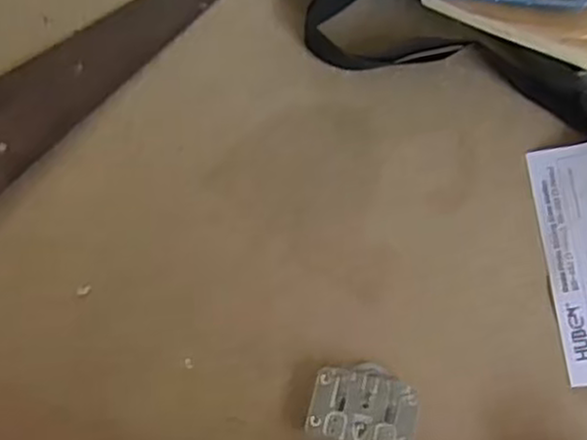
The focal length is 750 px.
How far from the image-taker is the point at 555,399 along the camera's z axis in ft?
1.887

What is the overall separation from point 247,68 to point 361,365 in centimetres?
30.0

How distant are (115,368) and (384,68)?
0.356 m

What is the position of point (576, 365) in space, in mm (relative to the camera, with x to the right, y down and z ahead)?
(225, 115, 583)

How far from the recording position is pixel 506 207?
0.641 m

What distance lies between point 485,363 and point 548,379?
5.1 cm

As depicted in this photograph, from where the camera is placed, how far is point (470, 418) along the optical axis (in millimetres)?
566

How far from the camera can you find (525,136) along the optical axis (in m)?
0.668

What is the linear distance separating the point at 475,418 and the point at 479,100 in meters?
0.291

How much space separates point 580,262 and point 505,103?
168mm

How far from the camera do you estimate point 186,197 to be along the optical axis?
66.9 cm

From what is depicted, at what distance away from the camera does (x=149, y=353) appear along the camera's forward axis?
609 mm

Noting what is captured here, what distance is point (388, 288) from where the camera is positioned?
0.614 metres

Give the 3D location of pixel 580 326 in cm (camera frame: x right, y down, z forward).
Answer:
(23.2, 8.6, 59.1)

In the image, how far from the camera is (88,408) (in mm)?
594

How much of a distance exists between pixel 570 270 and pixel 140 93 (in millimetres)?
414

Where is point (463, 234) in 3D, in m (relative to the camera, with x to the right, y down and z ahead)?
(0.146, 0.013, 0.629)

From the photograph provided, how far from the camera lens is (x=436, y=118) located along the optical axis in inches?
26.75
